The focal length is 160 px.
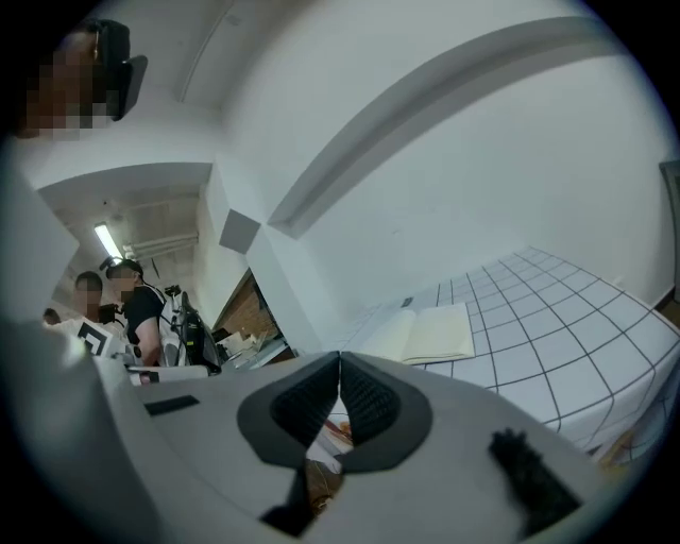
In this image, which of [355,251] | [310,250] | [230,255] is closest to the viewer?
[355,251]

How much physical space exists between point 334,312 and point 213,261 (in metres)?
1.862

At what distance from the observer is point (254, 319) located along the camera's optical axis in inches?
67.32

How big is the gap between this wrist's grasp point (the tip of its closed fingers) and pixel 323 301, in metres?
0.860

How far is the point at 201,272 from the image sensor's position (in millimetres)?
2375

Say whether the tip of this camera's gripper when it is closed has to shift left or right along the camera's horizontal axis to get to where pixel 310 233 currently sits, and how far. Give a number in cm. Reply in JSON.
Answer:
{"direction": "left", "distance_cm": 17.4}

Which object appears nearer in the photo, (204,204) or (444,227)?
(444,227)

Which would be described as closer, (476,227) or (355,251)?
(476,227)

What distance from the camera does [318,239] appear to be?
887 millimetres

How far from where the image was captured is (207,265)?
197.8cm

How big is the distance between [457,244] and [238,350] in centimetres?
205.2

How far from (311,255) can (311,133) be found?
0.635 metres

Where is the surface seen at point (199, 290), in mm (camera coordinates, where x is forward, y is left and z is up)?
(3028, 3363, -459)

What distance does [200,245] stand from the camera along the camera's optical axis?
203.2 cm

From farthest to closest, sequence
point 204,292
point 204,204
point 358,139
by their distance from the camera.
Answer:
point 204,292
point 204,204
point 358,139

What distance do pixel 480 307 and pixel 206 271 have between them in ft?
10.093

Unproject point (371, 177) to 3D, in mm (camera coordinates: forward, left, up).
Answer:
(630, -126, 403)

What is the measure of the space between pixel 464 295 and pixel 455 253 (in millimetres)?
212

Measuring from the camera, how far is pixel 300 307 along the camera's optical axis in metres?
0.847

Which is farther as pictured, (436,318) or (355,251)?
(355,251)

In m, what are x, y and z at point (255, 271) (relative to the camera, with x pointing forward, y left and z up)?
(1.030, 0.599, -0.002)

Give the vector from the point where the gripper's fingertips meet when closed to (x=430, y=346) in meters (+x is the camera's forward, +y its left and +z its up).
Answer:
(0.177, -0.186, -0.101)

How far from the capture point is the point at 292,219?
37.31 inches

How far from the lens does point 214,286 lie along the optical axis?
2035 mm

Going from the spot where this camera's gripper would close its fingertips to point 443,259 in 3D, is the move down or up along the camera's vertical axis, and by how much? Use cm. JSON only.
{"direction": "up", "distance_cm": 9.9}

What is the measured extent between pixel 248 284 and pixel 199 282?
2443 mm

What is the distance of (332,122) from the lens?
0.488 metres
